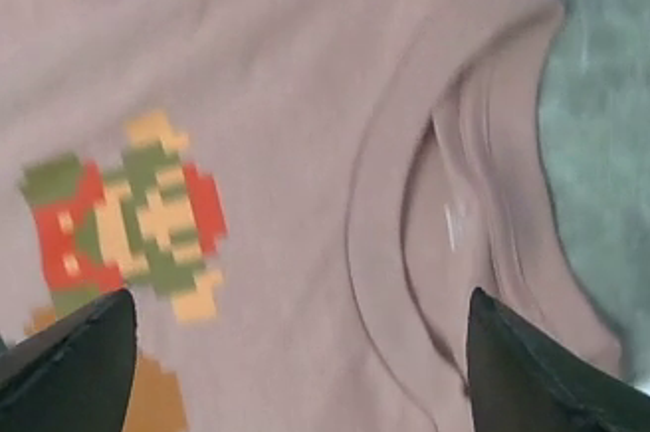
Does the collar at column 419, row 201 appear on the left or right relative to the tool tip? right
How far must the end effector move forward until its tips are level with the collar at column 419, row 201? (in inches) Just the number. 4.8
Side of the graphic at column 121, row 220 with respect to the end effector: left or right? left
